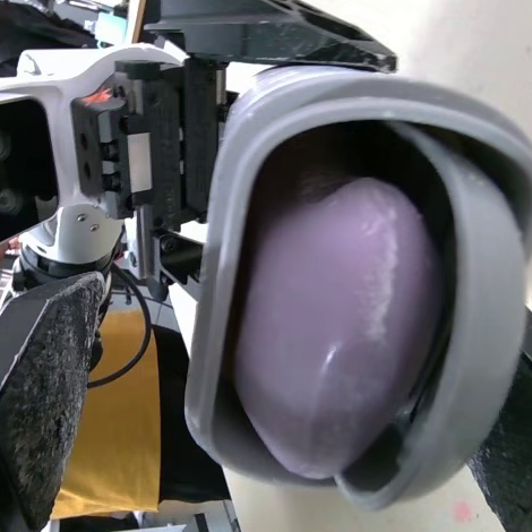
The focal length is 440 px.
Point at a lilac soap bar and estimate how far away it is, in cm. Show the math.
Pixel: (341, 314)
Endpoints: (311, 478), (365, 178)
Size in the image = sqrt((365 - 311)^2 + (478 - 178)^2) = 305 px
Real size: about 4.2 cm
Depth = focal length * real size / size in the image = 440 * 4.2 / 305 = 6.1 cm
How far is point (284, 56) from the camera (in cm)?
8.4
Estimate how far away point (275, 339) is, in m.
0.060
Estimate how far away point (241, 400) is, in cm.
6.7
